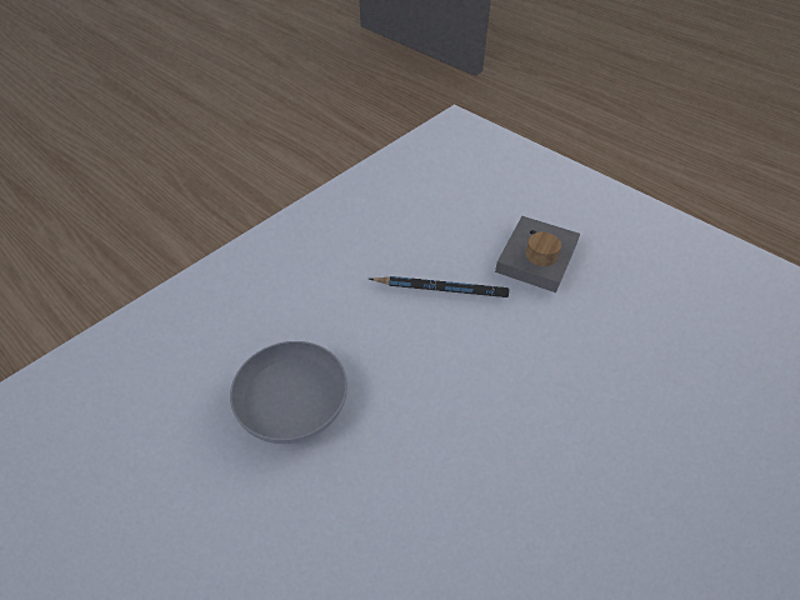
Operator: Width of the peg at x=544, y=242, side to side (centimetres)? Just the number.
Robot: 3
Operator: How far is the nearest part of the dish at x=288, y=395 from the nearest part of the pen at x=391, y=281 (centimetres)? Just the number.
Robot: 10
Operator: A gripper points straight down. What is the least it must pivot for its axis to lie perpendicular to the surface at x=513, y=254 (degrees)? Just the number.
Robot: 0
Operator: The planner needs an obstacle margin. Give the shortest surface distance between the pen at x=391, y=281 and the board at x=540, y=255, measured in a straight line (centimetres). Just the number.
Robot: 2
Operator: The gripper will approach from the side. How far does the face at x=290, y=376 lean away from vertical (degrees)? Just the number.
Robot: 90
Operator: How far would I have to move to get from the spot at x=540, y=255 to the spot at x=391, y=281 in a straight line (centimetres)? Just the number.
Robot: 14
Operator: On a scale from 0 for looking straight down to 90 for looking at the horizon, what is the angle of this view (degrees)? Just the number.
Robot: 41
